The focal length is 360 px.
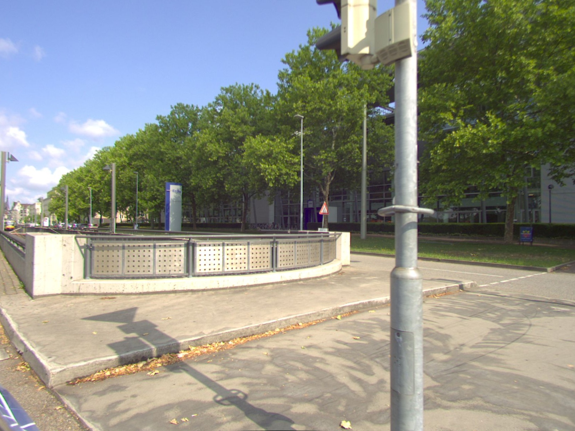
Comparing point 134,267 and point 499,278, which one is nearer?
point 134,267

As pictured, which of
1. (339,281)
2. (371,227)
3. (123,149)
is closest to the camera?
(339,281)

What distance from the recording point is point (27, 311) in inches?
249

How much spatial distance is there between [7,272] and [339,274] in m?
12.4

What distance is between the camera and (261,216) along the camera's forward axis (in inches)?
2518

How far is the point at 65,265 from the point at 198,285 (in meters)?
1.88

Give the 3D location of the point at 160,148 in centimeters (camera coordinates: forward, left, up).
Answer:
(5090, 1818, 930)

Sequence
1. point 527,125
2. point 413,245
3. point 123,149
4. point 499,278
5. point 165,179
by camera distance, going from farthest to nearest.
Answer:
point 123,149 > point 165,179 > point 413,245 > point 527,125 > point 499,278

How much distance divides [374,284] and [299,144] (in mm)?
19816

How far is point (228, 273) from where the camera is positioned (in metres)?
5.57

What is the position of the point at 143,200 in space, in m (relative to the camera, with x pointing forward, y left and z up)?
(55.97, 22.63, 2.27)

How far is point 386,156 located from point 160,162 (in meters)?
31.5

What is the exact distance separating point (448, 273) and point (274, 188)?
2058cm

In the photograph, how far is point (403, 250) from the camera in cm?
2104

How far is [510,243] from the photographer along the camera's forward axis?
2508 cm

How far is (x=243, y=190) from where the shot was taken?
3370cm

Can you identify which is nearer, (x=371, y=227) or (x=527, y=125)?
(x=527, y=125)

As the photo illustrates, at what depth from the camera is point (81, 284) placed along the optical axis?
5.02 m

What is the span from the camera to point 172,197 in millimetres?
45339

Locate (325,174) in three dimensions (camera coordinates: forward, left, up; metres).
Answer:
(34.08, -3.54, 3.77)

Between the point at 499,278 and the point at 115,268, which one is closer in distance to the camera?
the point at 115,268

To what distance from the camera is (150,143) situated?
50.9 m

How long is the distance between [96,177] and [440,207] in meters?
69.4
